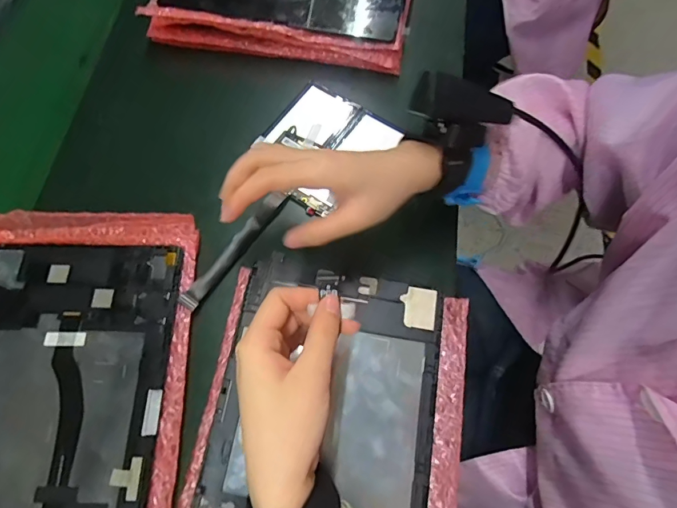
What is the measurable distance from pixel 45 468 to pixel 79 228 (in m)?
0.187

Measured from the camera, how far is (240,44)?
0.442m

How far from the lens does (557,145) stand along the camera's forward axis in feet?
1.125

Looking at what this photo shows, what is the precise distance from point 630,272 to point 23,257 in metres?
0.459

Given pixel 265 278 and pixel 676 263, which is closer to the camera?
pixel 676 263

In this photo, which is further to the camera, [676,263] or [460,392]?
[460,392]

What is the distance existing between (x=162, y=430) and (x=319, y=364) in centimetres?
15.0

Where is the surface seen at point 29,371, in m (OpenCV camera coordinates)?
(-0.236, 0.090, 0.315)

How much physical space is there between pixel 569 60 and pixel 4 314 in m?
1.011

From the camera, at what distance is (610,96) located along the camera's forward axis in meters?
0.333

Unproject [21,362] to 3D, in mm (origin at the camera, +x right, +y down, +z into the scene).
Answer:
(-244, 83, 318)

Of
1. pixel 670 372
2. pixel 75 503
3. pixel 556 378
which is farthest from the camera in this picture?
pixel 556 378

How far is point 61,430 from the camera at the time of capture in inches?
11.92

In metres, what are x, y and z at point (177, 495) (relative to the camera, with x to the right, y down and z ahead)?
(-0.116, 0.174, 0.297)

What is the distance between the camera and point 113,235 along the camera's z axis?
1.181 ft

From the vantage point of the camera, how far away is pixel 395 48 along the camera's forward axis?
435 mm

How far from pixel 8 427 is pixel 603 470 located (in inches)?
15.94

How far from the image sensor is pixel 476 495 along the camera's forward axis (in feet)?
1.400

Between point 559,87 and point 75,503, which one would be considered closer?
point 75,503

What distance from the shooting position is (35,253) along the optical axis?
35.2 centimetres

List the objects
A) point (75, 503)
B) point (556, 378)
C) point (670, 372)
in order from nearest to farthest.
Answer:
point (670, 372) < point (75, 503) < point (556, 378)

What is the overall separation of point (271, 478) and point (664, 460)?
21.6 centimetres

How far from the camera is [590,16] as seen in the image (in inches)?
32.89
